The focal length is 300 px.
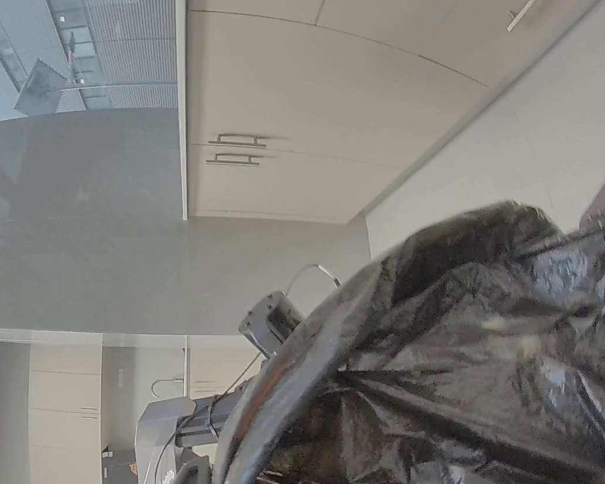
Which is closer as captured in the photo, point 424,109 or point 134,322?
point 424,109

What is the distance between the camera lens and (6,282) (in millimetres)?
762

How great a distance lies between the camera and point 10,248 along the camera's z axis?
31.88 inches

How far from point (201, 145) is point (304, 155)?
288mm

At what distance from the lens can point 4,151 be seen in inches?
36.60

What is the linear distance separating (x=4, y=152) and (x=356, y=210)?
5.097 ft

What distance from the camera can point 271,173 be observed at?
3.101ft

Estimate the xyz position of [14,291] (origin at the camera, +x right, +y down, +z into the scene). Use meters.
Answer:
(-1.030, 0.137, 0.766)

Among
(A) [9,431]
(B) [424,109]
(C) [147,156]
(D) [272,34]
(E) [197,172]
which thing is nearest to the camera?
(D) [272,34]

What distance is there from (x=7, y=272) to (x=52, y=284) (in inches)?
8.23

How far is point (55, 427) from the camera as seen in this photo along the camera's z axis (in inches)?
65.68

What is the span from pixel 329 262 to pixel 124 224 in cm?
82.5

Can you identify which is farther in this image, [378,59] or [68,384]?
[68,384]

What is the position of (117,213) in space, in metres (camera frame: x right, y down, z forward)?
(-0.688, -0.134, 1.020)

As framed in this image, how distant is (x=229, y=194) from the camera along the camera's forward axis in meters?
1.030

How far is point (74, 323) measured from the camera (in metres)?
0.820

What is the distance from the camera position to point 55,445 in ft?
5.254

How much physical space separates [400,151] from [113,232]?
1.004 metres

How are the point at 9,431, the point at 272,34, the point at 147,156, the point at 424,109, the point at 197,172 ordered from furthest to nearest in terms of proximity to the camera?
the point at 9,431, the point at 147,156, the point at 197,172, the point at 424,109, the point at 272,34

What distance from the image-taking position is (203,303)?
1.021m

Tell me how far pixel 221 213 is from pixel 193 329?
45.3 centimetres

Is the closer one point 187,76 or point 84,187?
point 187,76

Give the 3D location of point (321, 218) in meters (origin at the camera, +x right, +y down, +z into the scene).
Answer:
(0.079, -0.094, 1.278)
